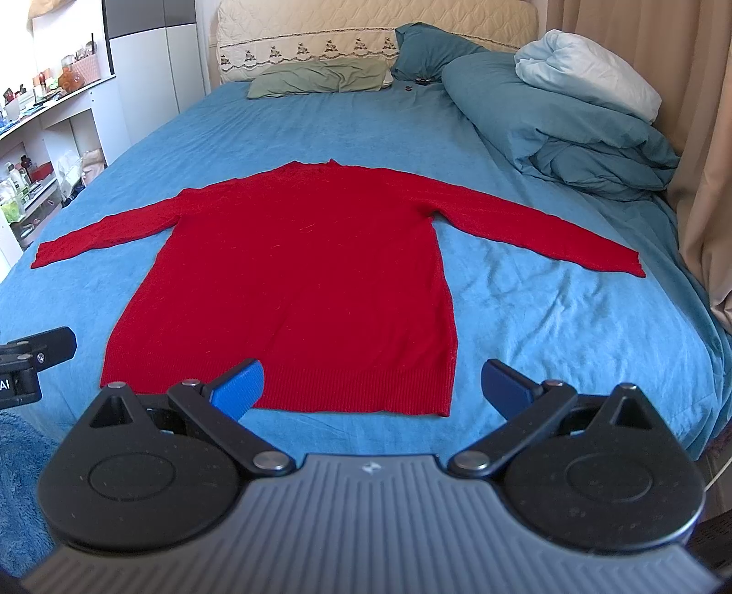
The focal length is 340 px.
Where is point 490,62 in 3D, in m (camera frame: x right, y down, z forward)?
(0.449, -0.864, 1.020)

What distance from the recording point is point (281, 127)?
39.57 inches

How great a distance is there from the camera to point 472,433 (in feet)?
0.96

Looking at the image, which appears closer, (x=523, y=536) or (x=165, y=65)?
(x=523, y=536)

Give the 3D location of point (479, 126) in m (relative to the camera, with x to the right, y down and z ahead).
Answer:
(0.315, -0.480, 0.874)

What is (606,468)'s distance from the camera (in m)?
0.05

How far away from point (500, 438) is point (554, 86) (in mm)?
922

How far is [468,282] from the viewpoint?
45.1 centimetres

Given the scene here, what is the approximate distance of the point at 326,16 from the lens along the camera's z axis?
1327 mm

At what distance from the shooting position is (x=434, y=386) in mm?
328

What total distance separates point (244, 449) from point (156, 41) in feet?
6.15

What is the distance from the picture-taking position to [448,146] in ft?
2.71

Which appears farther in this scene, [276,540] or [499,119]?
[499,119]

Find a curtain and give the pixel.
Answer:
(663, 68)

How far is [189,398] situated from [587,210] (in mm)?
745

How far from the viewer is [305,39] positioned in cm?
138.9

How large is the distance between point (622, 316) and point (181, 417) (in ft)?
1.72

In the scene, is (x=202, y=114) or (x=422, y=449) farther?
(x=202, y=114)
